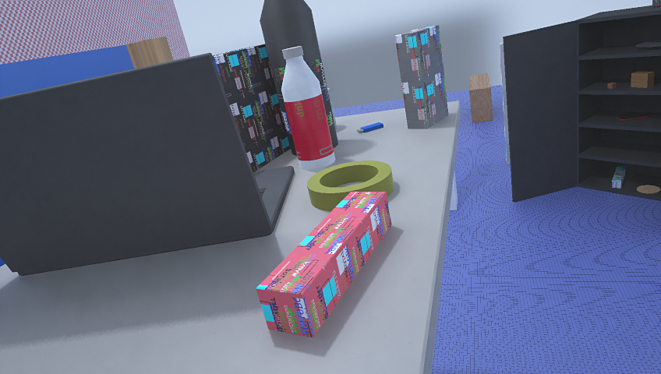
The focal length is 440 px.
nearest to cam (the laptop at (128, 169)|the bottle at (306, 112))	The laptop
nearest to cam (point (174, 202)|point (228, 330))	Point (228, 330)
nearest to cam (point (233, 215)|the box at (324, 265))	The box at (324, 265)
